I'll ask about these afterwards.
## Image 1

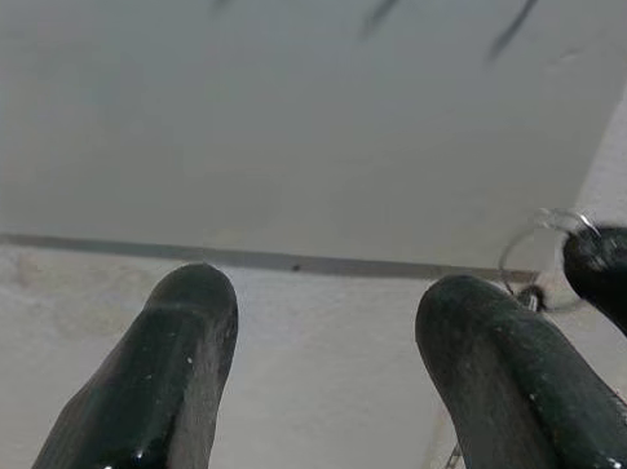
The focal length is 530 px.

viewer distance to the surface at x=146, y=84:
201mm
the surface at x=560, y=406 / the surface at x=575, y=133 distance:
237mm
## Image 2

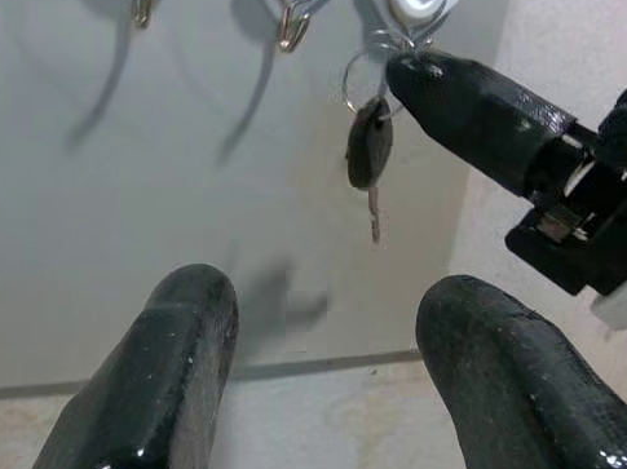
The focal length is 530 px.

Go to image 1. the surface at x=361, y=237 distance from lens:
256mm
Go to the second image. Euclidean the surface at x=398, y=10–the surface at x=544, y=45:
99mm
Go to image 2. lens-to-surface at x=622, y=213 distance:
152mm
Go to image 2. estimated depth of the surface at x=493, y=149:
173mm
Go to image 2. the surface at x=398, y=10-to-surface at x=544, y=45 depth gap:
50mm
